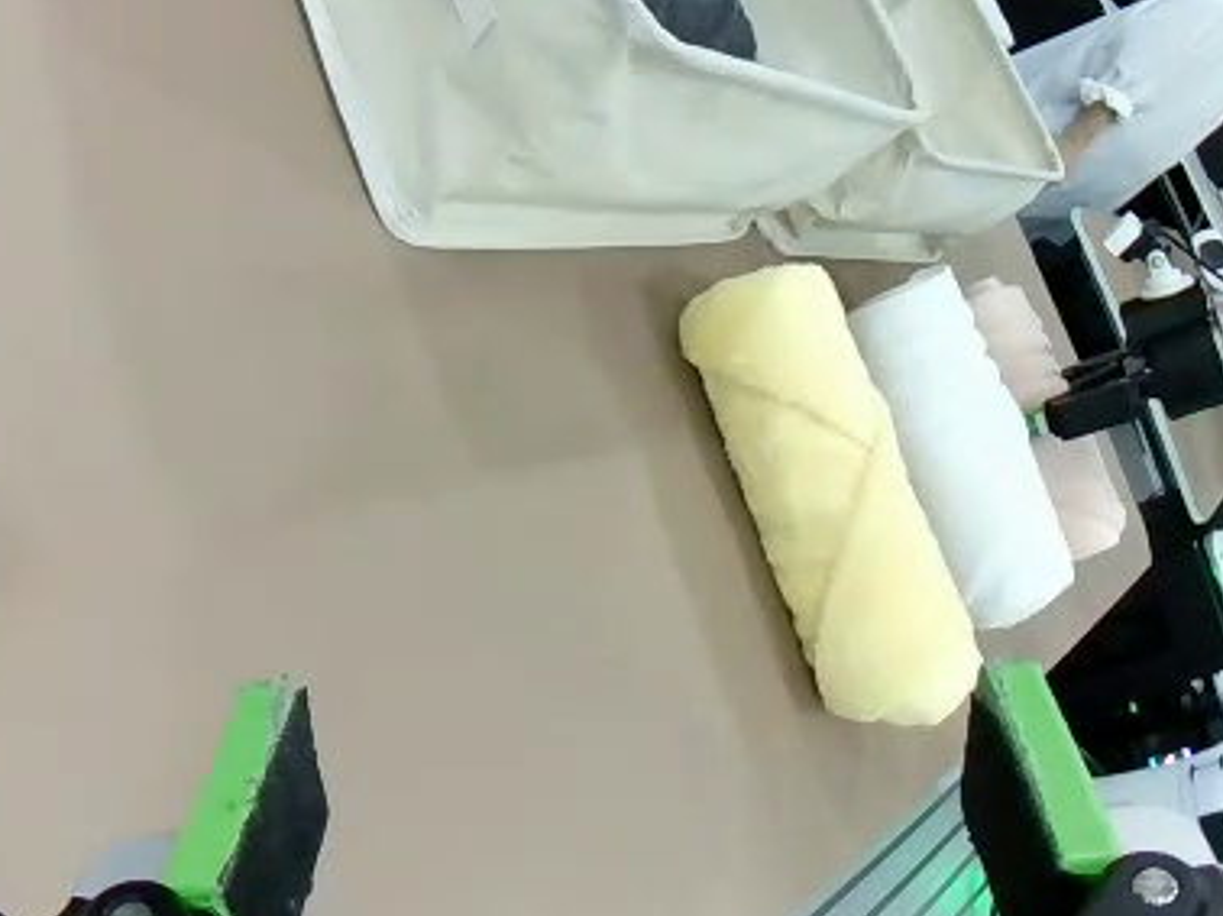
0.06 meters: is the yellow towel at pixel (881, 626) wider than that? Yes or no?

yes

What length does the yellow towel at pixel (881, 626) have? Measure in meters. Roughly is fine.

approx. 0.22 meters

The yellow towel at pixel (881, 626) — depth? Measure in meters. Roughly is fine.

approx. 0.51 meters

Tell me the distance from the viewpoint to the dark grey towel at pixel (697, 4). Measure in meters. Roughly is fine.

approx. 0.57 meters

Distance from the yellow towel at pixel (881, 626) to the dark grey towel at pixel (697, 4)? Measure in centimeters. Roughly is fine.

approx. 32 centimeters

